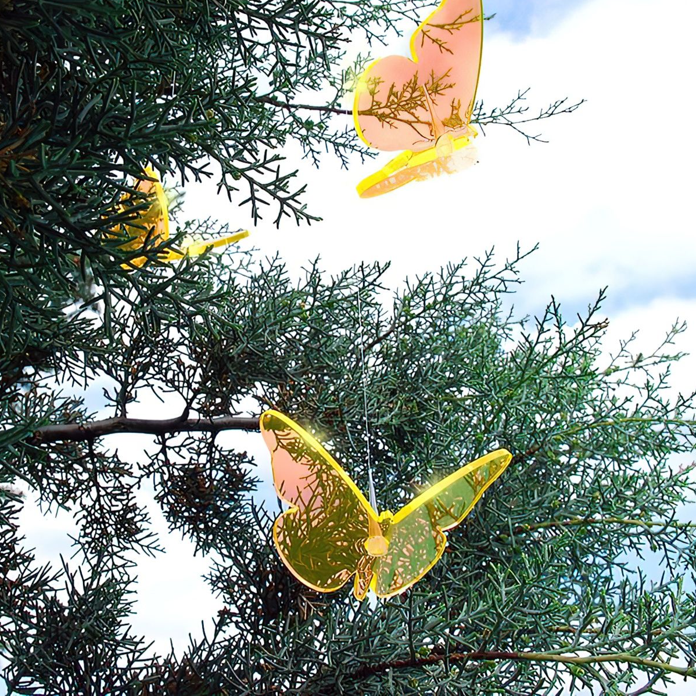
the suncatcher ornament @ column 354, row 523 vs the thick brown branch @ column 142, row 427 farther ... thick brown branch
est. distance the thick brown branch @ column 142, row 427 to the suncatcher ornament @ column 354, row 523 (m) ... 0.222
